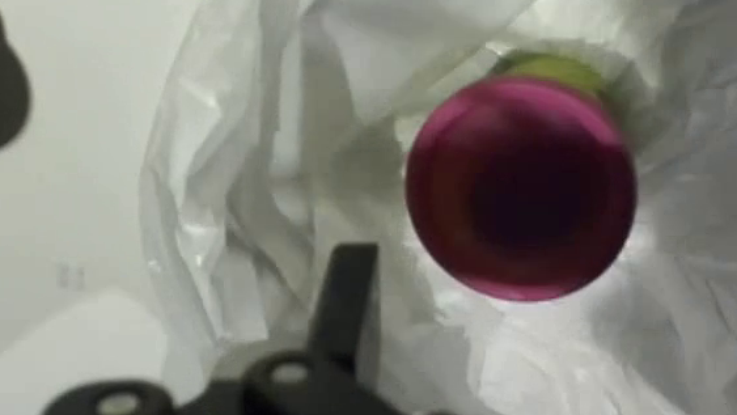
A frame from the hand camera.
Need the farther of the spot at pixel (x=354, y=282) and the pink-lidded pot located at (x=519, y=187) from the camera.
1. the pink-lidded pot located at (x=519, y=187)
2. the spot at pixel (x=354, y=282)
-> 1
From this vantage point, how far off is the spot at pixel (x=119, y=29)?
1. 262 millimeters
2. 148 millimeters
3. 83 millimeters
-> 1
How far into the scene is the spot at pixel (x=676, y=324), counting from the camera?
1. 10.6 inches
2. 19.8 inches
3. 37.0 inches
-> 1
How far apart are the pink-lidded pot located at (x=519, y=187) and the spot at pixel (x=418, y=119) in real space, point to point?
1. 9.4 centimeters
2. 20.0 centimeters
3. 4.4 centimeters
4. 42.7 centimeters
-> 3
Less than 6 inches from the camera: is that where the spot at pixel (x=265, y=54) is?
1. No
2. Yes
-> 1
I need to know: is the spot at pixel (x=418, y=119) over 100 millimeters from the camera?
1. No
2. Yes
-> 2
